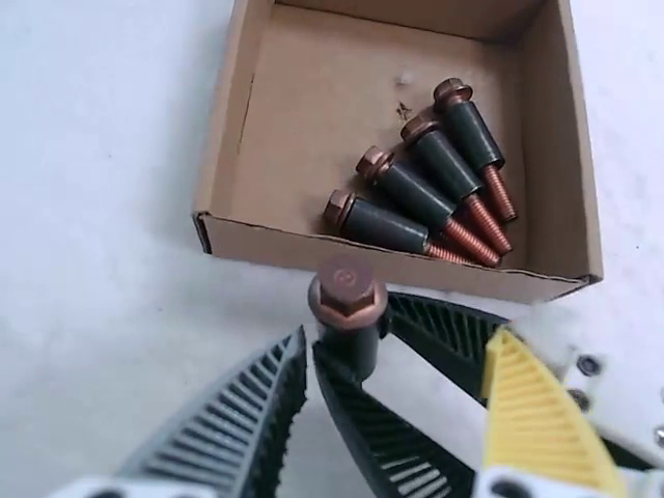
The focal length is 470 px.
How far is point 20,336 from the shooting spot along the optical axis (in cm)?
17.4

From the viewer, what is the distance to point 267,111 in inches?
9.78

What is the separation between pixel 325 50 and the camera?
27.1 cm

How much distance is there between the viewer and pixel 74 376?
17.2 cm

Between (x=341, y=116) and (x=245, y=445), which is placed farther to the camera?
(x=341, y=116)

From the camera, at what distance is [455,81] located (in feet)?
0.804

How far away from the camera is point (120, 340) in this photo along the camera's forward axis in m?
0.178

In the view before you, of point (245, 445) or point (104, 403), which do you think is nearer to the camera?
point (245, 445)

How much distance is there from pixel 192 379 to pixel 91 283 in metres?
0.055

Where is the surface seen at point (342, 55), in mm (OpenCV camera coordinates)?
(6, -113, 272)

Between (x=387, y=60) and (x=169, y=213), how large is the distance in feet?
0.520

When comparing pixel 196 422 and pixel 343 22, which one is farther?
pixel 343 22

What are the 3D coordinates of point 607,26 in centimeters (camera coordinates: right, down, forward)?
(18.1, -14.8, 30.8)

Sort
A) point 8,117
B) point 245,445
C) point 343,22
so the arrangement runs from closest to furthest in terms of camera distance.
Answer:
1. point 245,445
2. point 8,117
3. point 343,22

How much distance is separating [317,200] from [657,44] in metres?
0.264

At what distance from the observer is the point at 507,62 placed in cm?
28.3

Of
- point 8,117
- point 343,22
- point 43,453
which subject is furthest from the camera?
point 343,22

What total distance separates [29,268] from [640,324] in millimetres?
276

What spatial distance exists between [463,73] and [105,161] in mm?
202

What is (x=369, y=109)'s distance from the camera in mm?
259

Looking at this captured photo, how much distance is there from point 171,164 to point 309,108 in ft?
0.275

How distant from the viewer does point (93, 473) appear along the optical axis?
16.2 centimetres

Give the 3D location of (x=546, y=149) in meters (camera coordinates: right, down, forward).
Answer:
(0.108, -0.051, 0.238)
